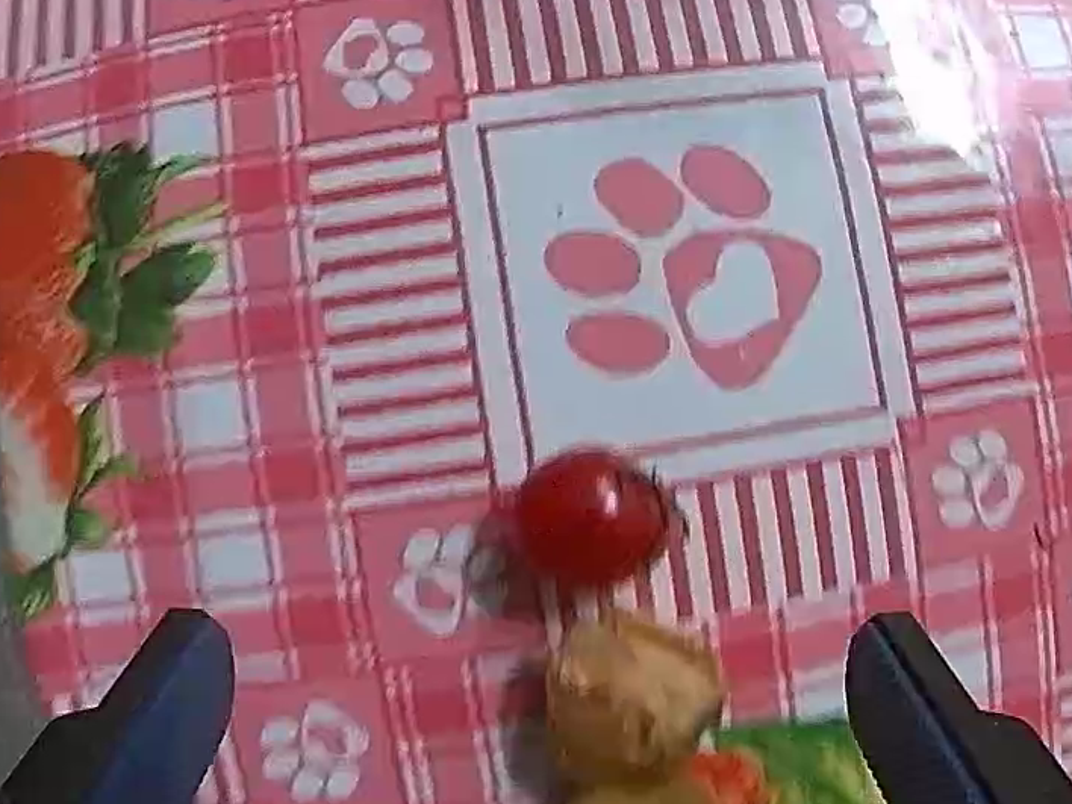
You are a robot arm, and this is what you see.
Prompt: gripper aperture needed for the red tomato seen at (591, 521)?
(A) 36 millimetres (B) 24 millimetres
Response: B

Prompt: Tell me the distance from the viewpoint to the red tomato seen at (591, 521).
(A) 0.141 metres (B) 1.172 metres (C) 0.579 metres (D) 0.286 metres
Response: A

